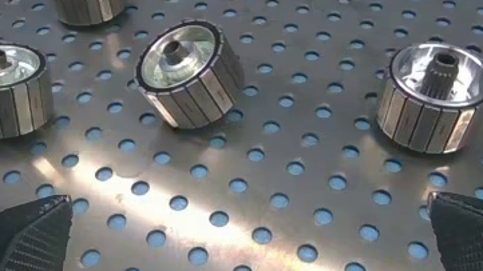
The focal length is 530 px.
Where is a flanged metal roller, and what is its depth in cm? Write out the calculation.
Position in the image: (189, 70)
Endpoints: (151, 102), (230, 49)
Size in the image = √((230 − 151)² + (102 − 49)²) = 95 px
True size ≈ 3.7 cm
Distance = focal length × true size / size in the image = 530 × 3.7 / 95 = 20.6 cm
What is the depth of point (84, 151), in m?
0.220
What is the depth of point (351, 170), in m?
0.204
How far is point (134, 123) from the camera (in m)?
0.229
